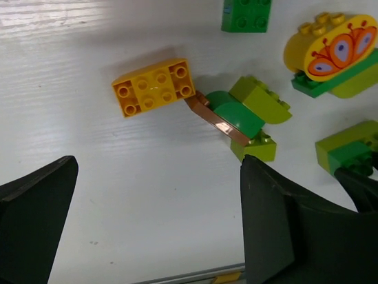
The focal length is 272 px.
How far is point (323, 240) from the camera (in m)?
0.06
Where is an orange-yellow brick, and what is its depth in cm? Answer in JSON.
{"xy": [154, 87], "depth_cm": 21.9}
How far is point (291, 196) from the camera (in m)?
0.08
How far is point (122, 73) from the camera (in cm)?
23.0
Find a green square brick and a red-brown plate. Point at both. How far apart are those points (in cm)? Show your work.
Green square brick: at (247, 9), depth ≈ 20.4 cm
Red-brown plate: at (212, 116), depth ≈ 22.5 cm
Offset across the image ≈ 8.3 cm
Depth offset = 22.5 - 20.4 = 2.1 cm
Straight-line distance = sqrt(offset across the image^2 + depth offset^2) = sqrt(8.3^2 + 2.1^2) = 8.6 cm
